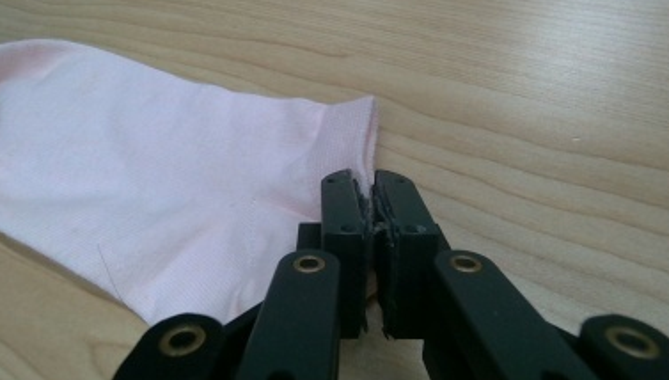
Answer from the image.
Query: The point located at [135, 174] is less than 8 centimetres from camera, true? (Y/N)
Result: N
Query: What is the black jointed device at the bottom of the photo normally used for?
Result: It is used for grasping and holding objects.
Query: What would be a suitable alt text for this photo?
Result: A black robotic gripper pinches the edge of a pale pink piece of fabric on a wooden surface.
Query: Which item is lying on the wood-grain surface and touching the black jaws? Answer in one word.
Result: Fabric
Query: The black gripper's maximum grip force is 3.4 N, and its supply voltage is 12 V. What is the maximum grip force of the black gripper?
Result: The black gripper's maximum grip force is 3.4 N.
